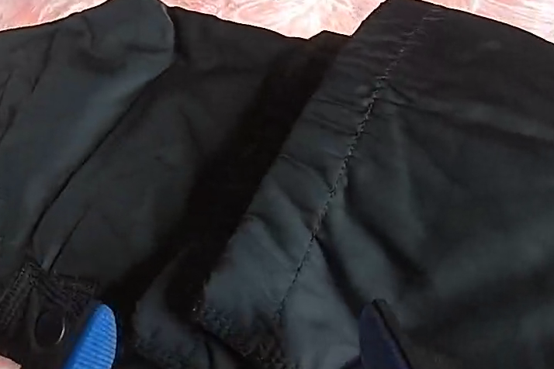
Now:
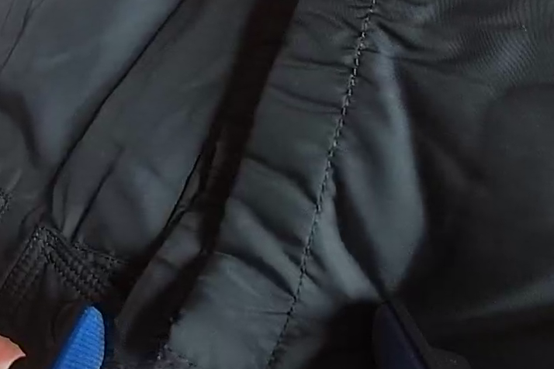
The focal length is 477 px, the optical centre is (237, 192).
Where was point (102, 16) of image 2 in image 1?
[68, 119]
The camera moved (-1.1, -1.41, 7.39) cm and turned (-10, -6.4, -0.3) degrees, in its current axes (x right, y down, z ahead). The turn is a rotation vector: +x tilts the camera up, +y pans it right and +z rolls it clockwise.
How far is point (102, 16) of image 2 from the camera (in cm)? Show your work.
Same point in image 1: (68, 119)
Lens distortion: too large to triangulate
Depth by eye: about 18.5 cm
